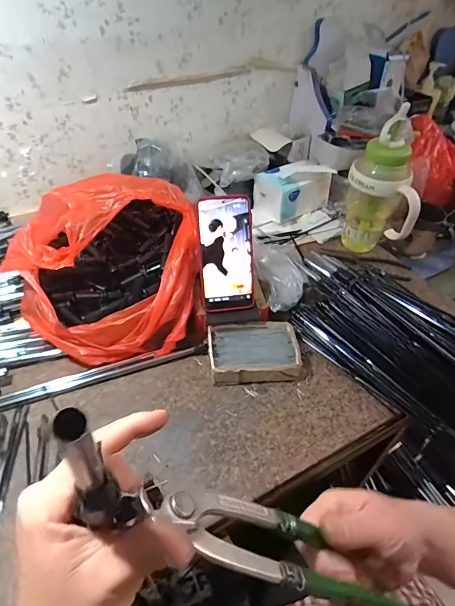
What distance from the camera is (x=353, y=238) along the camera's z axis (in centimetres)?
76.4

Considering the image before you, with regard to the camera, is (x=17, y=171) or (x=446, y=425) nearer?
(x=446, y=425)

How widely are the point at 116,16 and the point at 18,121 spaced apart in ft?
0.800

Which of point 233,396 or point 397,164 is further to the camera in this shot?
point 397,164

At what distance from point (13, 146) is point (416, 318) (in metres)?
0.743

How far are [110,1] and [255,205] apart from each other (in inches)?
17.19

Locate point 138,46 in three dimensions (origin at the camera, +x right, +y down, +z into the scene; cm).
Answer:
(-15.9, -46.0, 68.2)

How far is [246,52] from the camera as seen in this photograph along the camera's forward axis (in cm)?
78.9

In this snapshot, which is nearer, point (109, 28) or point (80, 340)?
point (80, 340)

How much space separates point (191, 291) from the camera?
57.6cm

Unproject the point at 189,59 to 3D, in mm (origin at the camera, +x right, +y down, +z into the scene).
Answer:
(-73, -472, 737)

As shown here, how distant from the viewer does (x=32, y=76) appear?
2.062ft

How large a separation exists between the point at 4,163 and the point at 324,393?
2.247ft

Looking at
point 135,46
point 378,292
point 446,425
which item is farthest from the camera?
point 135,46

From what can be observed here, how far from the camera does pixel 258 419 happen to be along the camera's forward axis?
20.26 inches

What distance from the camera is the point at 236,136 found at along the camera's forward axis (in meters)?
0.888

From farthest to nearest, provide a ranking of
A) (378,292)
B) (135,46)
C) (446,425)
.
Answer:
(135,46) → (378,292) → (446,425)

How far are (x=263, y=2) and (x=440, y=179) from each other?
53.9cm

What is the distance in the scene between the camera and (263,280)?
63.0 cm

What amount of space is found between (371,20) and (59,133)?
72.3 centimetres

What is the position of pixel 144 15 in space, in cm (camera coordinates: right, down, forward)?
(-14.3, -49.4, 65.4)

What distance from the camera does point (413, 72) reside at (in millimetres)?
1033

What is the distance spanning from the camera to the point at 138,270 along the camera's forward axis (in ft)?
1.890
